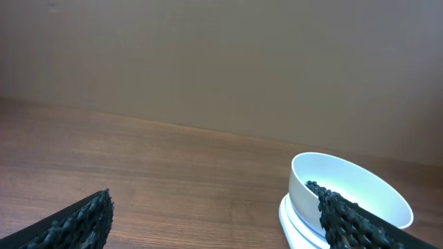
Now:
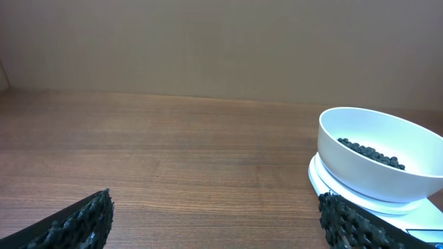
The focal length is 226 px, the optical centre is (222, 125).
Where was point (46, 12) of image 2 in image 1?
[41, 27]
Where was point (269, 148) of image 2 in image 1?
[244, 184]
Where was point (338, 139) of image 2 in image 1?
[307, 182]
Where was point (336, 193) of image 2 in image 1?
[303, 236]
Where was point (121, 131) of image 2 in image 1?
[100, 154]
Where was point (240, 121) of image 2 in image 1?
[219, 154]
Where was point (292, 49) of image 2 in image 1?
[273, 91]
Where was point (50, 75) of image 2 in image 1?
[32, 87]
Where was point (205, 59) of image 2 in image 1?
[191, 91]
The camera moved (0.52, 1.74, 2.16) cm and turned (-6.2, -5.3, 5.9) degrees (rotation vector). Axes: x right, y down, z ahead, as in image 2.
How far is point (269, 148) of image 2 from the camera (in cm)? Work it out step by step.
In image 1: (244, 184)
Lens distortion: small
With the camera's turn undone = (244, 184) rotated by (6.2, 5.3, -5.9) degrees = (269, 156)
Parallax in y = 156 − 148 = 8 px, too small to triangulate
Depth ≈ 43.2 cm
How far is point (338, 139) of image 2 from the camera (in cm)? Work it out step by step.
In image 1: (307, 182)
Lens distortion: small
With the camera's turn undone = (307, 182) rotated by (6.2, 5.3, -5.9) degrees = (334, 148)
Parallax in y = 148 − 139 = 9 px, too small to triangulate
Depth ≈ 37.9 cm
